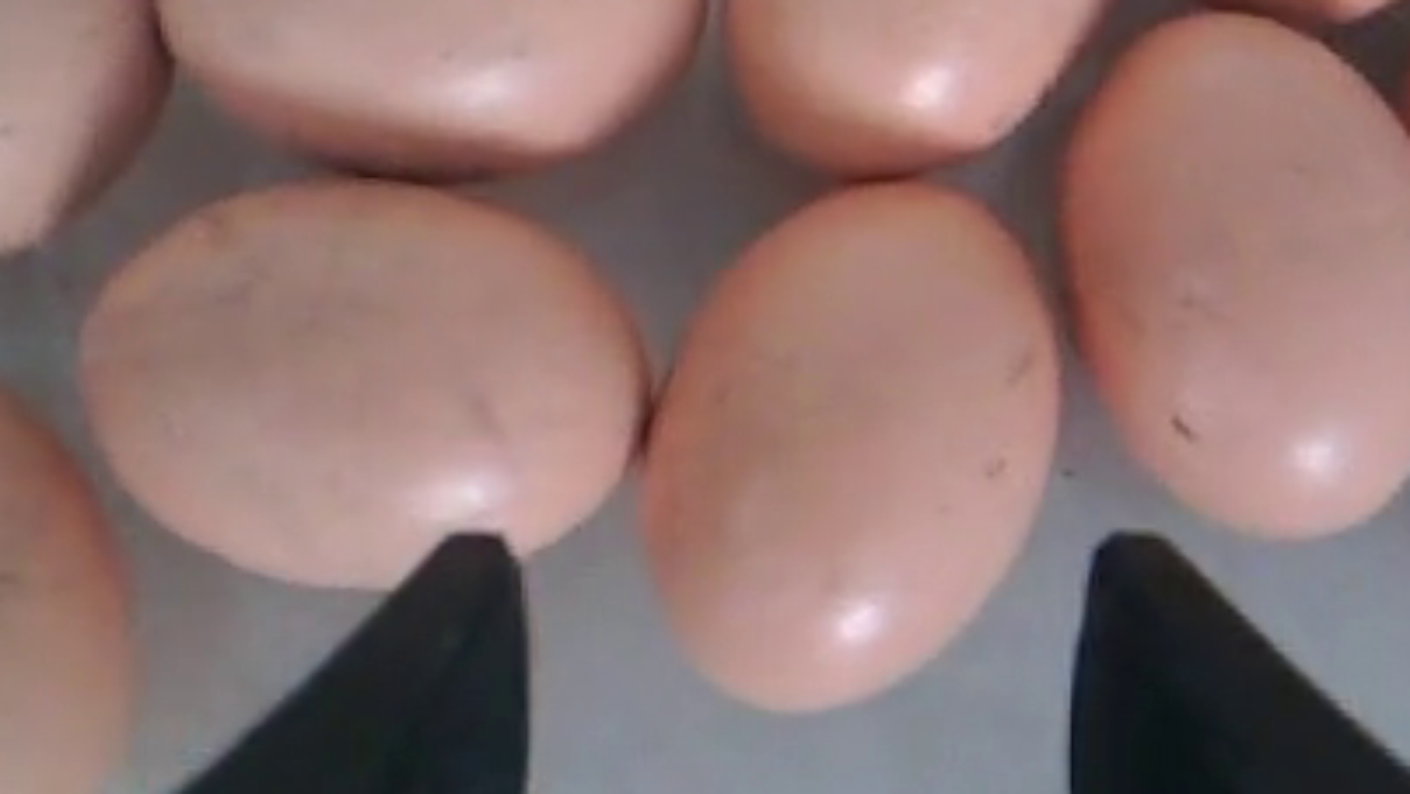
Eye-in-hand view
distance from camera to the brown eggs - 16.4 centimetres.
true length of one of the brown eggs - 5.5 centimetres.
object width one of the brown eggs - 3.9 centimetres.
